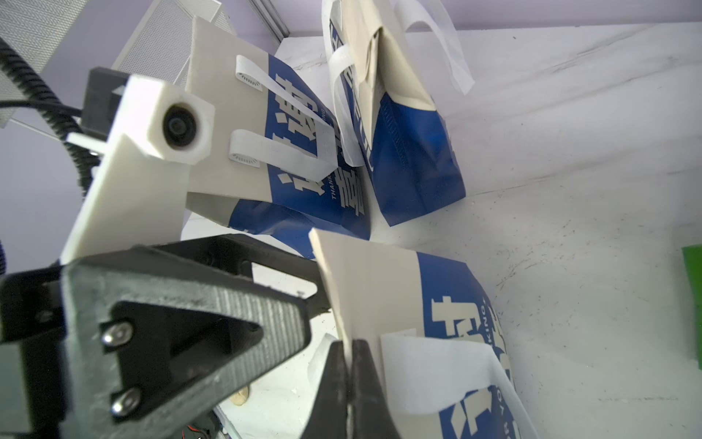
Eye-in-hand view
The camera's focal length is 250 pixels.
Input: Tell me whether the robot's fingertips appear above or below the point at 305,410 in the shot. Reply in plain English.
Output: The robot's fingertips appear above the point at 305,410 in the shot.
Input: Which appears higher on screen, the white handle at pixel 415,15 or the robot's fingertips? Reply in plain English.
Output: In the 2D image, the white handle at pixel 415,15 appears higher than the robot's fingertips.
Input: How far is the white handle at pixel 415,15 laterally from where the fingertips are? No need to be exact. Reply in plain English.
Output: 4 centimeters to the right, more or less.
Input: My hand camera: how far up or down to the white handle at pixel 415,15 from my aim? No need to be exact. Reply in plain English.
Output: Nudge it 12 centimeters up.
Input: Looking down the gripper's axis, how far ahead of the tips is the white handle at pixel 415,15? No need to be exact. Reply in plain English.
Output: That'd be 14 centimeters.
